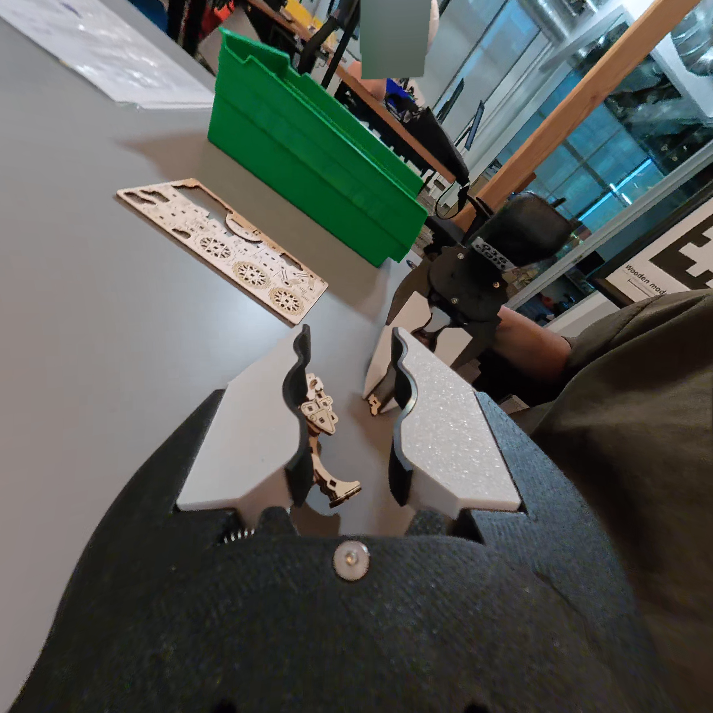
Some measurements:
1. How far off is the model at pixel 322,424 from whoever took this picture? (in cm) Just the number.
17.9
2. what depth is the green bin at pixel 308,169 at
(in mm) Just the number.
367
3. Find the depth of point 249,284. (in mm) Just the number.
253
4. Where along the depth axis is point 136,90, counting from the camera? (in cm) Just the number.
33.1
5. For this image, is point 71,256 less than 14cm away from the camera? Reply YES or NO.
NO
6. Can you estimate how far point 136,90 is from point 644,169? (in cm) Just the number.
601.8
